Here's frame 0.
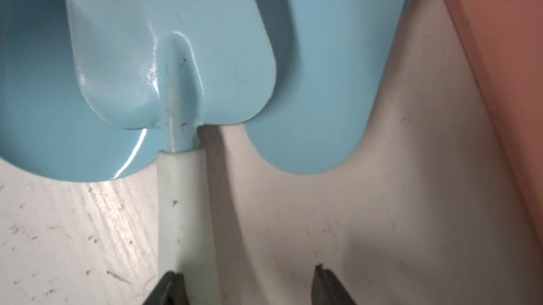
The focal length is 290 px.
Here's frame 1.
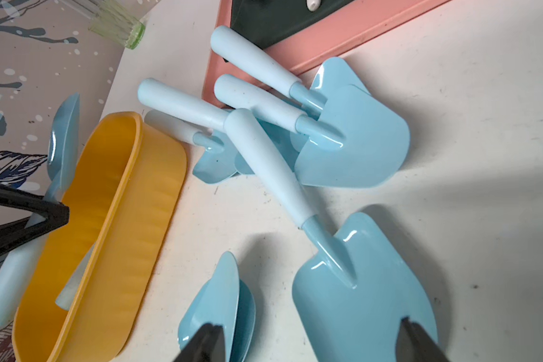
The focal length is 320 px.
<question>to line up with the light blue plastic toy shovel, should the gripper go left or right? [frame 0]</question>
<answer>left</answer>
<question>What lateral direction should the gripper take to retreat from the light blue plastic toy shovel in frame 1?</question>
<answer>left</answer>
